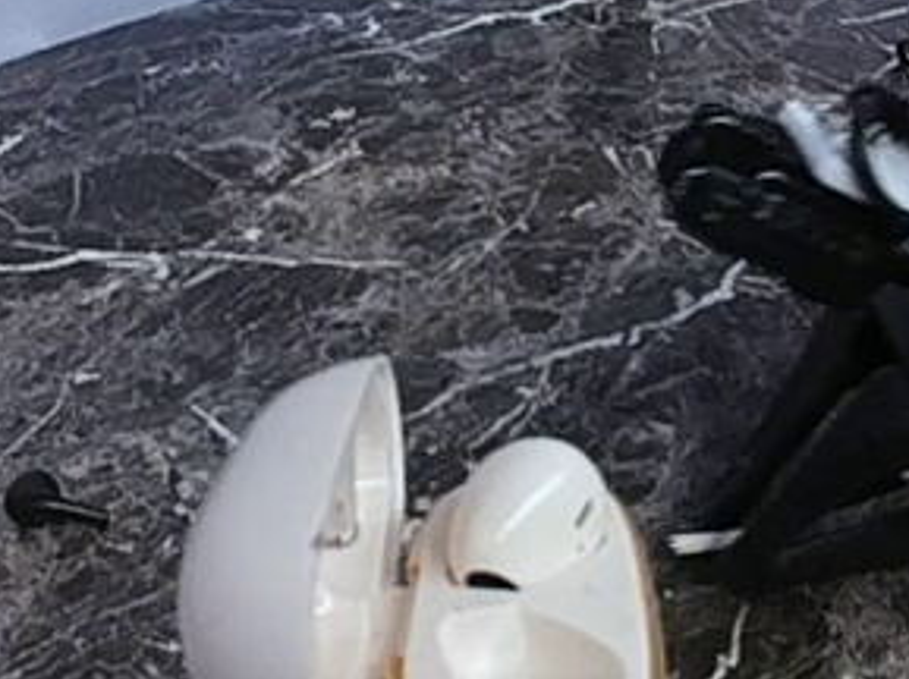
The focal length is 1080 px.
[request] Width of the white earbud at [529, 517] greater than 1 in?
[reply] No
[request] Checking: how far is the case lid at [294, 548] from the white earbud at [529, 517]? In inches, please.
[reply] 1.1
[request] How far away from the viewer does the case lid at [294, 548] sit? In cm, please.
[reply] 7.7
